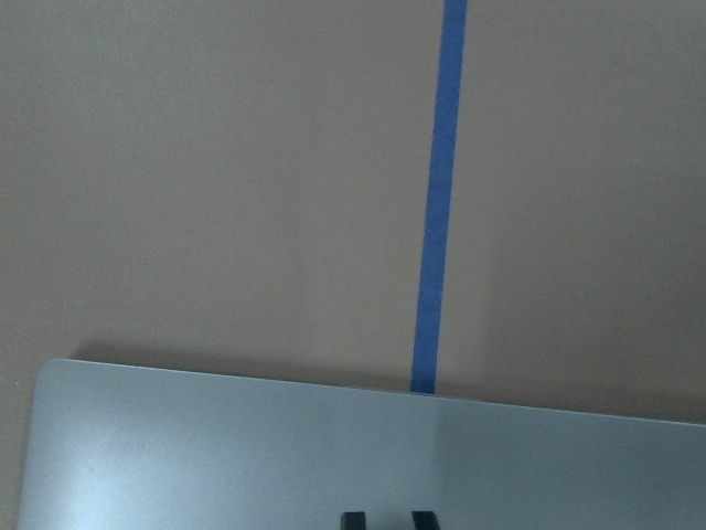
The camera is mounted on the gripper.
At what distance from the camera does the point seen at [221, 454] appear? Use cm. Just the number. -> 20.4
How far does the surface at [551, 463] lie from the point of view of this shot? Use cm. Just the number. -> 19.6
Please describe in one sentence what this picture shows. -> The picture shows a flat, silvery-grey panel with a rounded corner resting on a plain greyish-brown surface, with a straight blue strip running up to its edge and two small dark tips visible at the bottom of the frame.
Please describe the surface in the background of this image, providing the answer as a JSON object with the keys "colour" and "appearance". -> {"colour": "greyish-brown", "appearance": "plain and flat"}
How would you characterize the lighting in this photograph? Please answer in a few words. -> Dim, with soft shadows.
